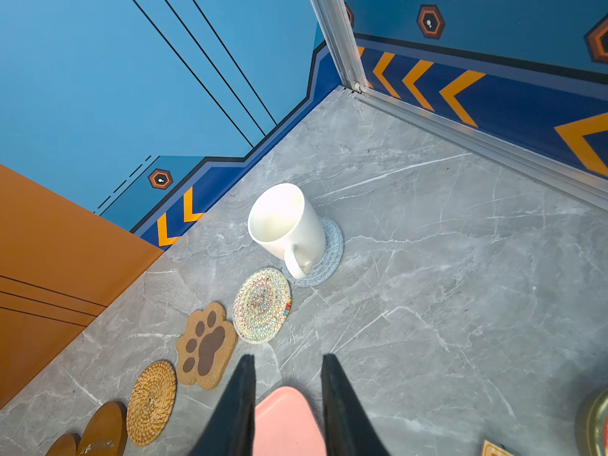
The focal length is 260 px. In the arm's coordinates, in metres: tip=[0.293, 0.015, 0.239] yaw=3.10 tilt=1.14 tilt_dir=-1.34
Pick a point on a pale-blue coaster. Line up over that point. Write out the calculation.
Pale-blue coaster: at (327, 265)
Spot straight below the gripper: (404, 392)
Gap right in the image ~ -0.068 m
Gap up in the image ~ 0.145 m
Image right, in the arm's axes = (cos(yaw), sin(yaw)) = (cos(3.10), sin(3.10)) = (-0.999, 0.042)
Image up, in the arm's axes = (-sin(yaw), cos(yaw)) = (-0.042, -0.999)
Move = gap right * image right + gap up * image up = -0.068 * (-0.999, 0.042) + 0.145 * (-0.042, -0.999) = (0.062, -0.148) m
Goal = tip + move = (0.293, 0.015) + (0.062, -0.148) = (0.355, -0.133) m
Distance to move = sqrt(0.062**2 + (-0.148)**2) = 0.160 m
Already lined up (within 0.02 m)? 0.160 >= 0.02, so no
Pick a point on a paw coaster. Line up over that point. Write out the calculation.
Paw coaster: at (206, 344)
Spot straight below the gripper: (404, 392)
Gap right in the image ~ -0.281 m
Gap up in the image ~ 0.067 m
Image right, in the arm's axes = (cos(yaw), sin(yaw)) = (cos(3.10), sin(3.10)) = (-0.999, 0.042)
Image up, in the arm's axes = (-sin(yaw), cos(yaw)) = (-0.042, -0.999)
Move = gap right * image right + gap up * image up = -0.281 * (-0.999, 0.042) + 0.067 * (-0.042, -0.999) = (0.278, -0.079) m
Goal = tip + move = (0.293, 0.015) + (0.278, -0.079) = (0.571, -0.064) m
Distance to move = sqrt(0.278**2 + (-0.079)**2) = 0.289 m
Already lined up (within 0.02 m)? 0.289 >= 0.02, so no
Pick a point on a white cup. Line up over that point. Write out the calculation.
White cup: at (297, 243)
Spot straight below the gripper: (404, 392)
Gap right in the image ~ -0.072 m
Gap up in the image ~ 0.140 m
Image right, in the arm's axes = (cos(yaw), sin(yaw)) = (cos(3.10), sin(3.10)) = (-0.999, 0.042)
Image up, in the arm's axes = (-sin(yaw), cos(yaw)) = (-0.042, -0.999)
Move = gap right * image right + gap up * image up = -0.072 * (-0.999, 0.042) + 0.140 * (-0.042, -0.999) = (0.066, -0.143) m
Goal = tip + move = (0.293, 0.015) + (0.066, -0.143) = (0.359, -0.128) m
Distance to move = sqrt(0.066**2 + (-0.143)**2) = 0.157 m
Already lined up (within 0.02 m)? 0.157 >= 0.02, so no
